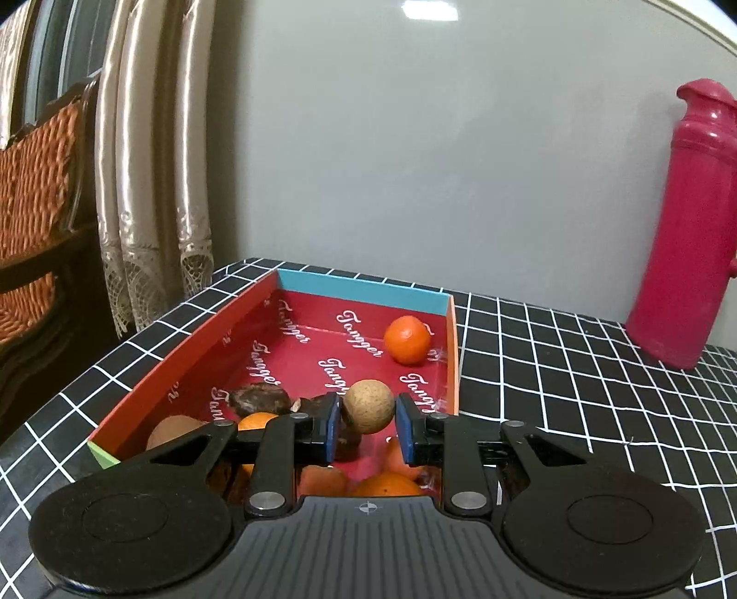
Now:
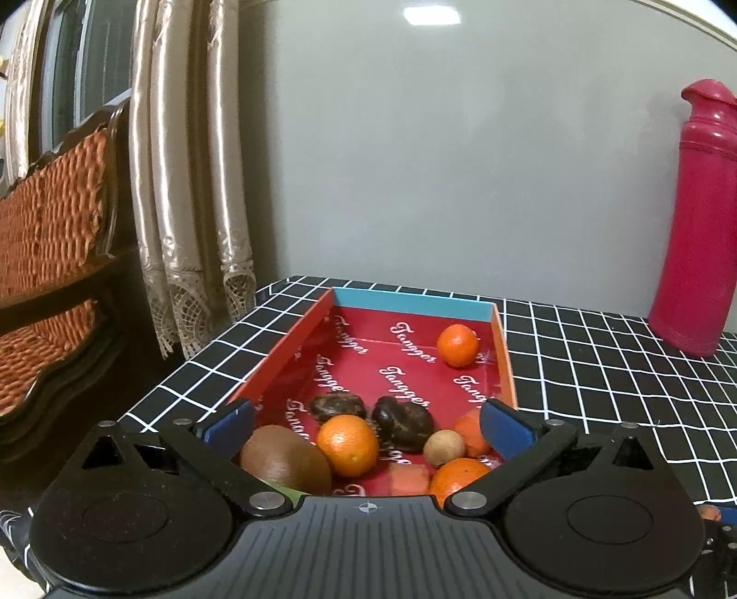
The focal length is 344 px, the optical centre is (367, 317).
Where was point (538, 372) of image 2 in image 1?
[498, 374]
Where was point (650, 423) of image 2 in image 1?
[621, 439]
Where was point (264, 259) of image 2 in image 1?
[226, 241]
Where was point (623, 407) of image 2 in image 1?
[592, 419]
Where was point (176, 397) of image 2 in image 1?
[107, 379]
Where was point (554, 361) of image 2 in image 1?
[517, 364]
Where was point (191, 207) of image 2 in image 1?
[151, 182]
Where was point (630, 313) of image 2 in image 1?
[607, 317]
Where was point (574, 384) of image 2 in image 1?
[538, 390]
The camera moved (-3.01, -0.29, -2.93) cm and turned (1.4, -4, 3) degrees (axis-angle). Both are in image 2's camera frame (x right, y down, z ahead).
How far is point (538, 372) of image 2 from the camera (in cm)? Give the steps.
Same point in image 1: (498, 374)
Lens distortion: too large to triangulate
Depth: about 31.1 cm
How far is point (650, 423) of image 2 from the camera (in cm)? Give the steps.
Same point in image 1: (621, 439)
Lens distortion: too large to triangulate
Depth: about 22.4 cm
